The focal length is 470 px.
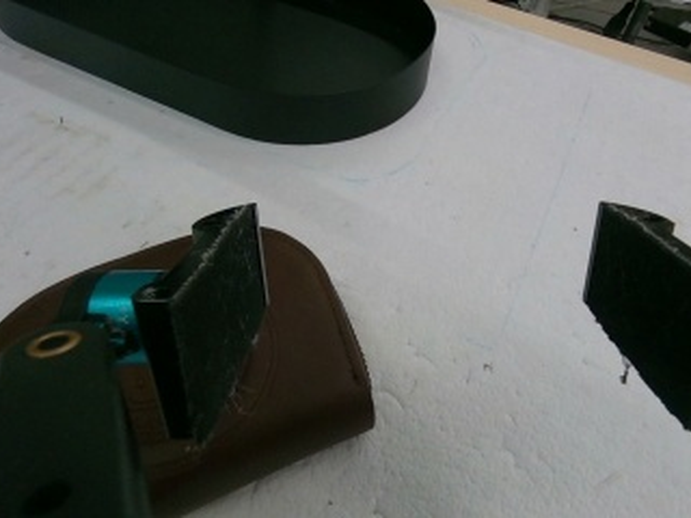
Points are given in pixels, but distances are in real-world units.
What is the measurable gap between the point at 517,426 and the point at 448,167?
0.432 feet

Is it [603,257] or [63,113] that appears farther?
[63,113]

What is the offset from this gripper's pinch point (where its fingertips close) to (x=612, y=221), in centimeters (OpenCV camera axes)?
(3.9, -1.5, -1.4)

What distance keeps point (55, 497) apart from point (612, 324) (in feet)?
0.331

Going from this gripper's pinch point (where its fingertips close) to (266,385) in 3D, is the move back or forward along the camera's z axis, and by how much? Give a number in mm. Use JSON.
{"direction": "forward", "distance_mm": 27}

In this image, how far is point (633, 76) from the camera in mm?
293

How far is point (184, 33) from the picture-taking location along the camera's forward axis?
12.14 inches

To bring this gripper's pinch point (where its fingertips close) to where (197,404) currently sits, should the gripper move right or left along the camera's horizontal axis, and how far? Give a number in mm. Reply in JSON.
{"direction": "left", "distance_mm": 43}

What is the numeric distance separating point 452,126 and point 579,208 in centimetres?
8.2

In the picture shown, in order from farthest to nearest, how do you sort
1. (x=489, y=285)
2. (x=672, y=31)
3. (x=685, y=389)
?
(x=672, y=31), (x=489, y=285), (x=685, y=389)

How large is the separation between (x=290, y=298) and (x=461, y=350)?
67 millimetres

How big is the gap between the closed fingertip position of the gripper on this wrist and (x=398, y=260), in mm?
89

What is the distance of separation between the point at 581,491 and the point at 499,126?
18.8 cm

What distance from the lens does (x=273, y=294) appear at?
0.158 m

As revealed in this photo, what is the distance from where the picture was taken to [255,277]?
0.364 feet

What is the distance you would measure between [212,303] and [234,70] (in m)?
0.236

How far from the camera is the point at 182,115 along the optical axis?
0.843ft

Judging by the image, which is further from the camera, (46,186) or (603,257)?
(46,186)

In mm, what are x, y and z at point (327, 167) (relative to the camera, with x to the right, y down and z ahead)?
(-9, -45, 235)

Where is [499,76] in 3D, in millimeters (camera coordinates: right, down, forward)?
(98, -116, 289)

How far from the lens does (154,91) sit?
10.09 inches

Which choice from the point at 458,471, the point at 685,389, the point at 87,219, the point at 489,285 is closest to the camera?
the point at 685,389

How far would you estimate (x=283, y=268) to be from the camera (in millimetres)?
165

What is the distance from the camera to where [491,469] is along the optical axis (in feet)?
0.487

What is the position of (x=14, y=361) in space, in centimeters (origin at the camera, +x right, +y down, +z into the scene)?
(-4.4, 1.4, 6.7)

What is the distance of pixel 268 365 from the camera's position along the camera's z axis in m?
0.142
